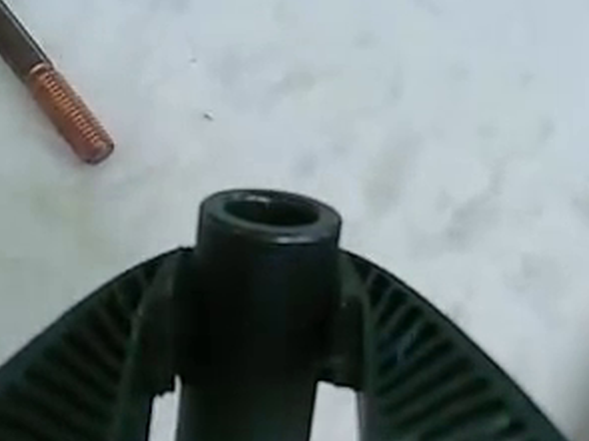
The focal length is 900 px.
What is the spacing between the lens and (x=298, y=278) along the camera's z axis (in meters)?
0.121

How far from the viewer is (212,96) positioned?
25.5 cm

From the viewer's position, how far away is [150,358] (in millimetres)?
114

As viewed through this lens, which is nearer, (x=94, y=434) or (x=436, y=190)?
(x=94, y=434)

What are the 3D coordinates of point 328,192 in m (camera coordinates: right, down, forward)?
(0.009, -0.008, 0.248)

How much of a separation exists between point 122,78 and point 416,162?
87 millimetres

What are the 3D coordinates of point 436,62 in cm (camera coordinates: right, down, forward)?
(4.4, -4.8, 27.2)

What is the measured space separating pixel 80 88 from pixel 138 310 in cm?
14.5

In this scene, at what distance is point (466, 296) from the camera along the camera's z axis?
9.55 inches

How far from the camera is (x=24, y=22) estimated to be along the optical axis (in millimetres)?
255

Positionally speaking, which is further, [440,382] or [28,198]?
[28,198]

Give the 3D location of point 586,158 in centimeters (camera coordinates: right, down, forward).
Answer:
(8.7, -1.8, 26.7)

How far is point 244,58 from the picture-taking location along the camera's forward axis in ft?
0.860

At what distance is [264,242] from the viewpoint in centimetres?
11.8

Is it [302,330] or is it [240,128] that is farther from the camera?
[240,128]

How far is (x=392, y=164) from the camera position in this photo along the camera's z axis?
0.255m

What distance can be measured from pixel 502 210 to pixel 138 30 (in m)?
0.117

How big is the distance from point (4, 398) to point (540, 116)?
20.6cm

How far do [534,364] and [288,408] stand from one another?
128 mm

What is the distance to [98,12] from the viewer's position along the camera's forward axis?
0.260 m
